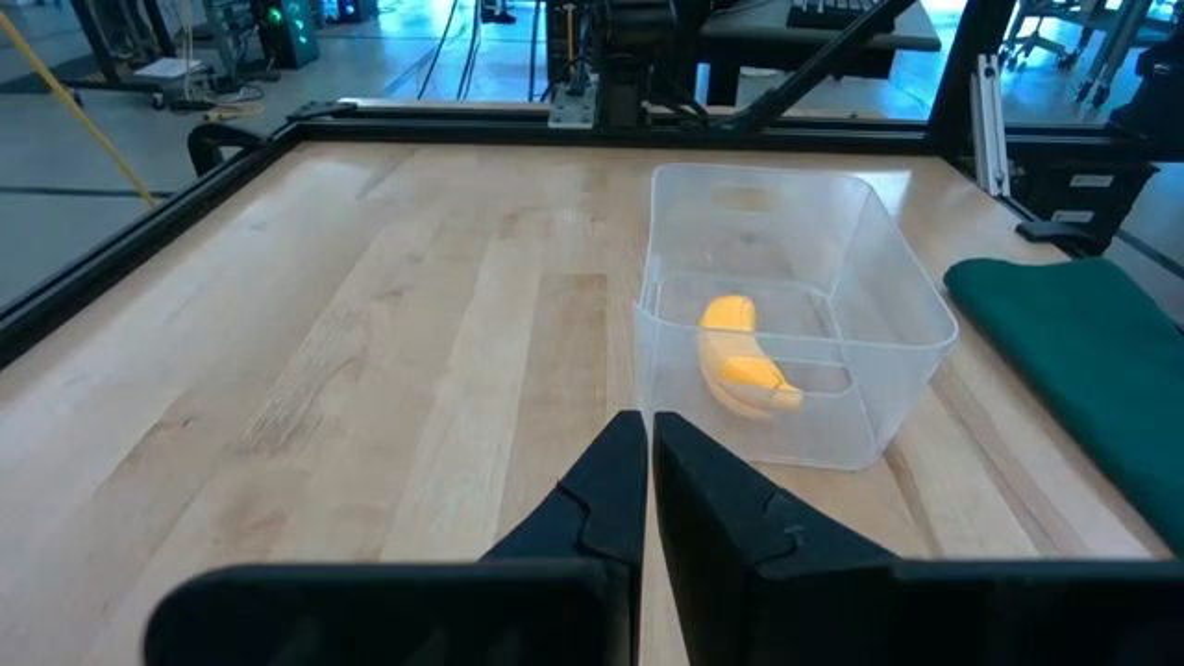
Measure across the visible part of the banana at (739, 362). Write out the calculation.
Real size ≈ 3.0 cm
Endpoints: (706, 381), (761, 350)
Size in the image = sqrt((761 - 706)^2 + (381 - 350)^2) = 63 px
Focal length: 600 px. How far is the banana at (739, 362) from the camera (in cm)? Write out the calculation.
Depth = focal length * real size / size in the image = 600 * 3.0 / 63 = 28.6 cm
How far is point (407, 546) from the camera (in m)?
0.251
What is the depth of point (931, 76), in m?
0.853
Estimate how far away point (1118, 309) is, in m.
0.375
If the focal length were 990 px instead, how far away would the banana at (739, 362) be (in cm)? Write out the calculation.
Depth = focal length * real size / size in the image = 990 * 3.0 / 63 = 47.1 cm
